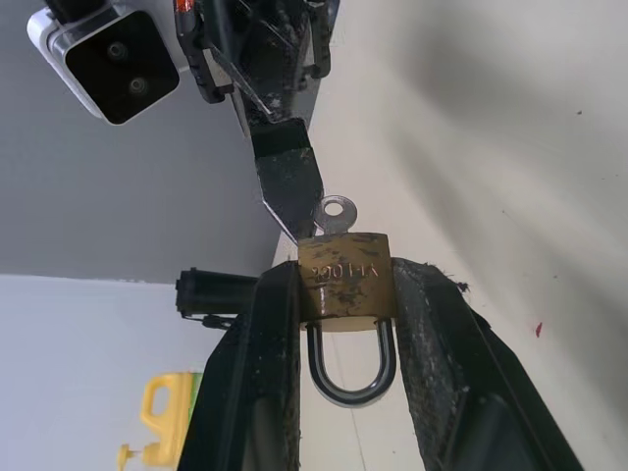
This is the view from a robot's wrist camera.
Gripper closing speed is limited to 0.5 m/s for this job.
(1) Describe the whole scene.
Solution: Dark gripper fingers hold a brass padlock with a key in it over a pale surface. Another black gripper or arm and a white device with a dark face are at the top. A yellow object with a handle and a black cylindrical item are on the left, against grey and white areas.
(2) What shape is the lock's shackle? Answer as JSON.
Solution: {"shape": "U"}
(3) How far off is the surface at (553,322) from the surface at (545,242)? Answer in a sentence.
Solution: It's about 3.4 cm.
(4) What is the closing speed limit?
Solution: 0.5 m/s
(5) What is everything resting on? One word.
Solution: Table
